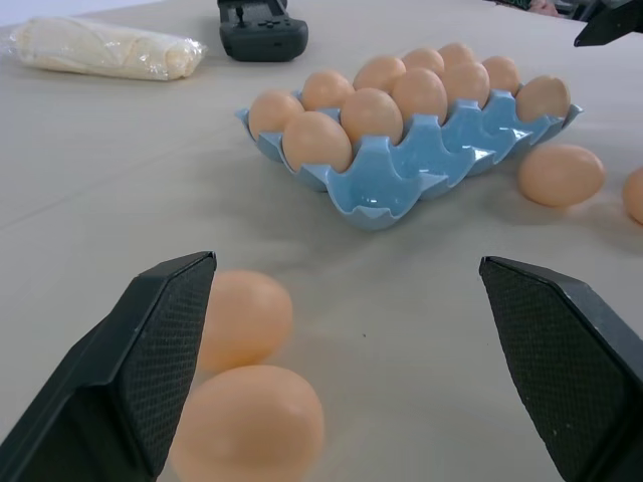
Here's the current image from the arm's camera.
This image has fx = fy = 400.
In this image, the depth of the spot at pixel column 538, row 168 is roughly 26 centimeters.
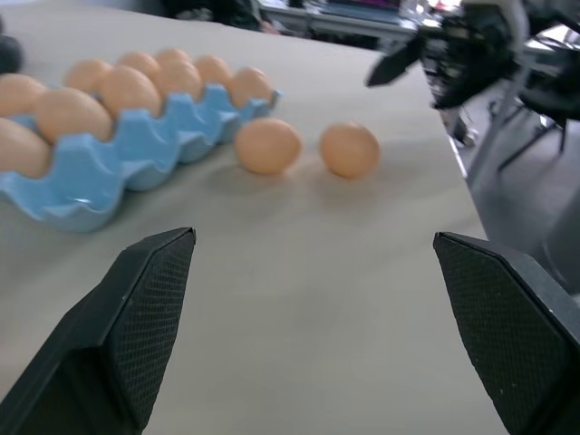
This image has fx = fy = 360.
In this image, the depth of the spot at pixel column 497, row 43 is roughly 28 centimeters.
